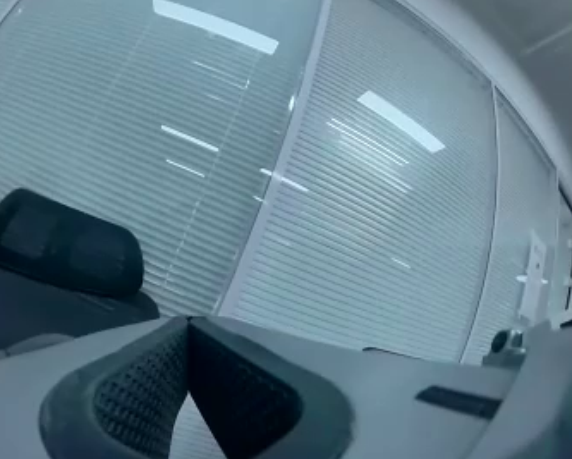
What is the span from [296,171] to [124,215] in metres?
0.50

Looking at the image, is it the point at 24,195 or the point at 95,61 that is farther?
the point at 95,61

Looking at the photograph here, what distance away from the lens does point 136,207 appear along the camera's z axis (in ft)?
1.92

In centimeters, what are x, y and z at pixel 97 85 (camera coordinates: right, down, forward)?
(-50.4, -40.9, 51.7)

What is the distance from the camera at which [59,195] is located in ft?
1.60

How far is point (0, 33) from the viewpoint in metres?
0.34

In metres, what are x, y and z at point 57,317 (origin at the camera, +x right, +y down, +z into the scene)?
(-0.418, 0.194, 0.365)

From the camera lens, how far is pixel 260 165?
0.73 metres

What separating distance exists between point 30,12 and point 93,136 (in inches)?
22.42

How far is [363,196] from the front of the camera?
86.4 cm

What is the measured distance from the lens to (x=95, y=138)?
1.727ft

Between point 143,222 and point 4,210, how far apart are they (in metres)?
0.34

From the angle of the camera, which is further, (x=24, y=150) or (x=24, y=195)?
(x=24, y=150)

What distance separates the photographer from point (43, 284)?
35.1cm

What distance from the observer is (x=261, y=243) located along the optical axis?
72.2cm

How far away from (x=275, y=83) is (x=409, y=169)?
565mm

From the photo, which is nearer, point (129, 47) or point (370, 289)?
point (129, 47)

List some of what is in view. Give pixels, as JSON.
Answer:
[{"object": "window blinds", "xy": [200, 112]}]
